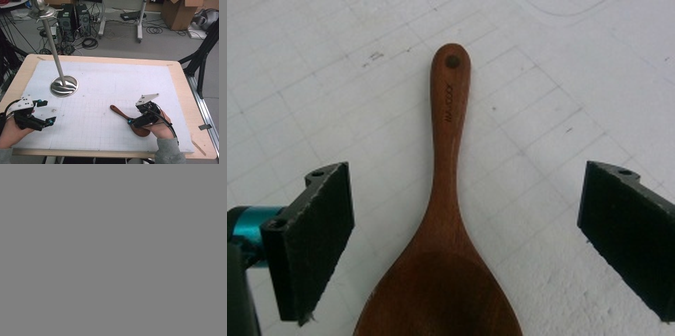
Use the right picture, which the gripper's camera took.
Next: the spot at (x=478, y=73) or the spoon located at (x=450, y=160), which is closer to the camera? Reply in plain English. I'd say the spoon located at (x=450, y=160).
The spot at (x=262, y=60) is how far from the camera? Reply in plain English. Roughly 18.9 cm.
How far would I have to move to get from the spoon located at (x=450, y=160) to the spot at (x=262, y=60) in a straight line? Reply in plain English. I get 14.1 cm.
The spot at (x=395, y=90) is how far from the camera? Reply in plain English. I'd say 18.3 cm.
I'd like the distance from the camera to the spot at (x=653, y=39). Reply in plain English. Its depth is about 20.4 cm.
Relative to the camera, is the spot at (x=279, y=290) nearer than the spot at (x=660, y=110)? yes
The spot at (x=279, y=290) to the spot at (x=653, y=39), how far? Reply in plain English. I'd say 24.6 cm.
